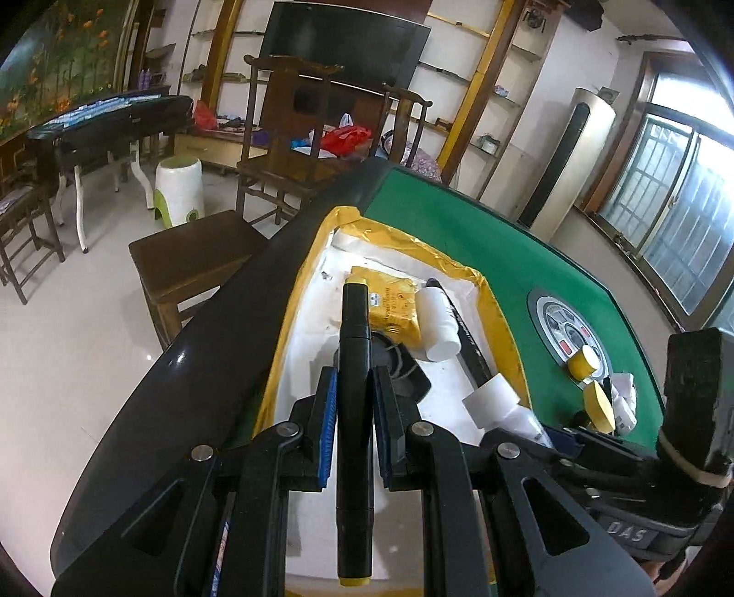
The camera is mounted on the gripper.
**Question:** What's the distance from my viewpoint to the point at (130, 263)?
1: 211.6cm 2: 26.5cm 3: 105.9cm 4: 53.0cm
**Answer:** 3: 105.9cm

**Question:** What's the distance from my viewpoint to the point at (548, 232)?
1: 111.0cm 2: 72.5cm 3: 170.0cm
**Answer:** 3: 170.0cm

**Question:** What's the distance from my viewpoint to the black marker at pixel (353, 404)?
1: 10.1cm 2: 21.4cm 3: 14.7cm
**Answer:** 1: 10.1cm

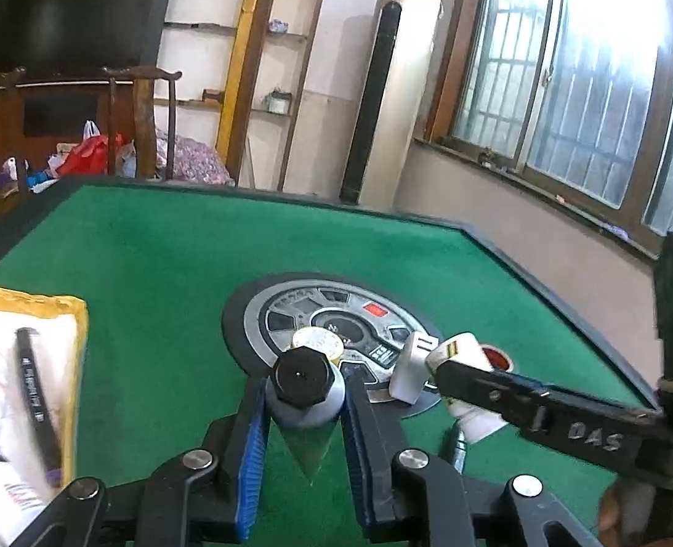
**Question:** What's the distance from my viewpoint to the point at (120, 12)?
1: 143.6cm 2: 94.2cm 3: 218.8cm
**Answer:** 1: 143.6cm

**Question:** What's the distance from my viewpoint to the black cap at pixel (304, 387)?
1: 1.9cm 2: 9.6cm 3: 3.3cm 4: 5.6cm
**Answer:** 2: 9.6cm

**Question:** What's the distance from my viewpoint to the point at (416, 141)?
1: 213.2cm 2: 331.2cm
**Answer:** 1: 213.2cm

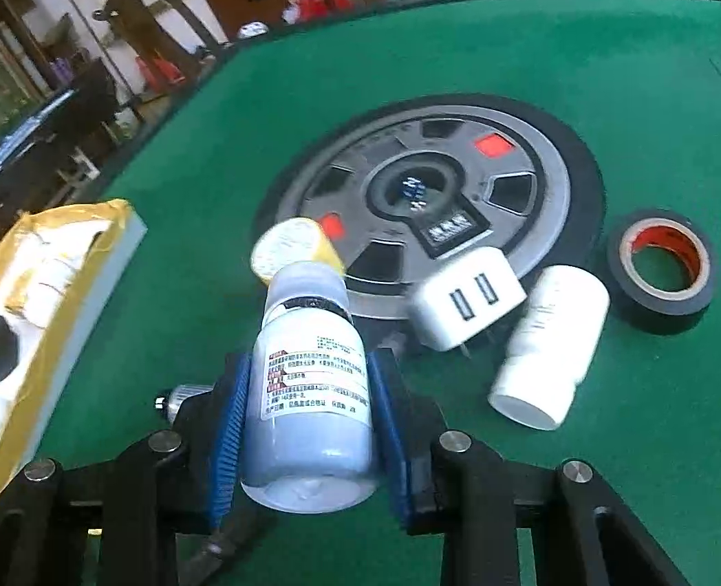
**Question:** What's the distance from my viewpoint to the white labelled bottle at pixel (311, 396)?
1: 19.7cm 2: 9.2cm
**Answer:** 2: 9.2cm

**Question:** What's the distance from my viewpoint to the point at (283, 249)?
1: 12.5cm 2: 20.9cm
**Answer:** 2: 20.9cm

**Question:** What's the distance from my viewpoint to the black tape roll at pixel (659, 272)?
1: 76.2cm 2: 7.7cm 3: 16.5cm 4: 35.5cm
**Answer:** 3: 16.5cm

